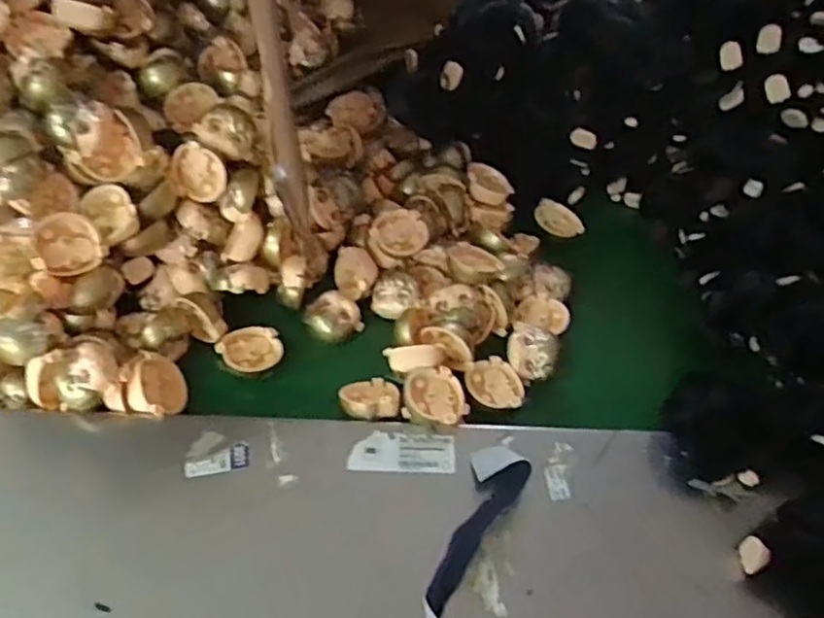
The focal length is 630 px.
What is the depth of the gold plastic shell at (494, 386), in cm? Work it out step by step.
Edges: (464, 382), (522, 382)
Physical size ≈ 4.9 cm
Size in the image = 522 − 464 = 58 px
Distance from the camera = focal length × physical size ÷ size in the image = 630 × 4.9 ÷ 58 = 53.2 cm
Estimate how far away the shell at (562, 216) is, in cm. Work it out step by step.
Edges: (536, 206), (584, 233)
Physical size ≈ 5.8 cm
Size in the image = √((584 − 536)² + (233 − 206)²) = 55 px
Distance from the camera = focal length × physical size ÷ size in the image = 630 × 5.8 ÷ 55 = 66.4 cm
